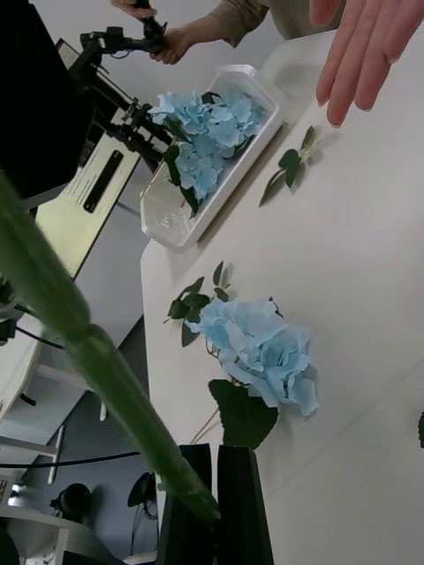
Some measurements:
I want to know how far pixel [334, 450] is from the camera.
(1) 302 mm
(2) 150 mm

1

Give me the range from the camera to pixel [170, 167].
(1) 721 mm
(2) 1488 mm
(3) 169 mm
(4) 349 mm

1

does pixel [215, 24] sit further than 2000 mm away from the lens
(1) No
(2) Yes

1

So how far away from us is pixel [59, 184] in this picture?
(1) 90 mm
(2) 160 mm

1

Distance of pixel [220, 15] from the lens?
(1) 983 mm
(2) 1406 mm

1

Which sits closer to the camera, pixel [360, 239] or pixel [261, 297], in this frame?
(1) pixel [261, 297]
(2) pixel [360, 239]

2

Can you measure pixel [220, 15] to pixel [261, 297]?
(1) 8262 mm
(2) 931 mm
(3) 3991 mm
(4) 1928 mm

2

